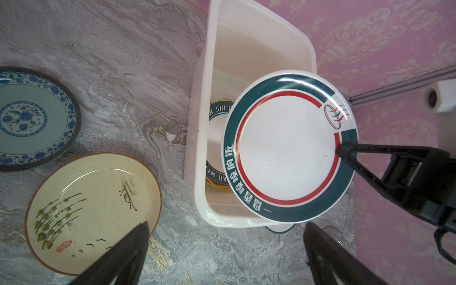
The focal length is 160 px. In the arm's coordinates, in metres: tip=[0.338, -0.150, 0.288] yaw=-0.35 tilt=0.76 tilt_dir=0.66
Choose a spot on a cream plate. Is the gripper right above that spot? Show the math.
Cream plate: pixel (100, 195)
Going straight down, the gripper lands at: (164, 185)
Gap right in the picture ≈ -0.106 m
Gap up in the picture ≈ -0.010 m
Picture right, in the arm's axes = (cos(yaw), sin(yaw)) = (cos(-0.35), sin(-0.35)) = (0.939, -0.343)
Picture up, in the arm's axes = (-sin(yaw), cos(yaw)) = (0.343, 0.939)
Move = gap right * picture right + gap up * picture up = -0.106 * (0.939, -0.343) + (-0.010) * (0.343, 0.939) = (-0.103, 0.027) m
New position = tip + move = (0.338, -0.150) + (-0.103, 0.027) = (0.235, -0.123) m
Length of the move = sqrt((-0.103)^2 + 0.027^2) = 0.106 m
Lined up (within 0.02 m)? 0.106 >= 0.02, so no
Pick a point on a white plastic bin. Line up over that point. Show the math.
White plastic bin: pixel (255, 45)
Going straight down, the gripper lands at: (164, 185)
Gap right in the picture ≈ 0.148 m
Gap up in the picture ≈ 0.271 m
Picture right, in the arm's axes = (cos(yaw), sin(yaw)) = (cos(-0.35), sin(-0.35)) = (0.939, -0.343)
Picture up, in the arm's axes = (-sin(yaw), cos(yaw)) = (0.343, 0.939)
Move = gap right * picture right + gap up * picture up = 0.148 * (0.939, -0.343) + 0.271 * (0.343, 0.939) = (0.232, 0.204) m
New position = tip + move = (0.338, -0.150) + (0.232, 0.204) = (0.570, 0.054) m
Length of the move = sqrt(0.232^2 + 0.204^2) = 0.309 m
Lined up to begin with (within 0.02 m)? 0.309 >= 0.02, so no
